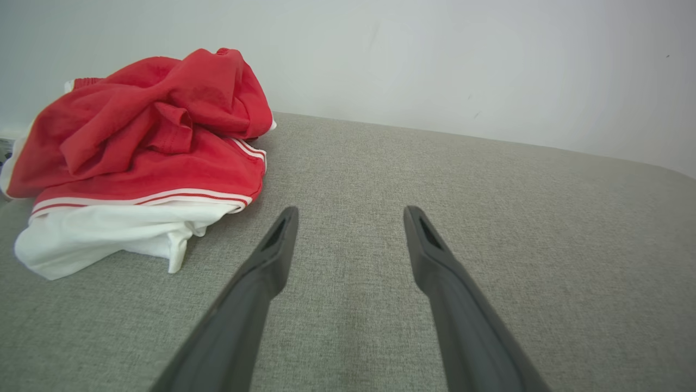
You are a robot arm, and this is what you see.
Does pixel (637, 274) appear deeper in the image than pixel (105, 57)?
No
From the viewpoint of this shot, is pixel (131, 37) under 90cm away?
Yes
Taking depth into account, what's the distance between pixel (626, 278) and pixel (131, 37)?
distance from pixel (626, 278) to pixel (131, 37) is roughly 83.5cm
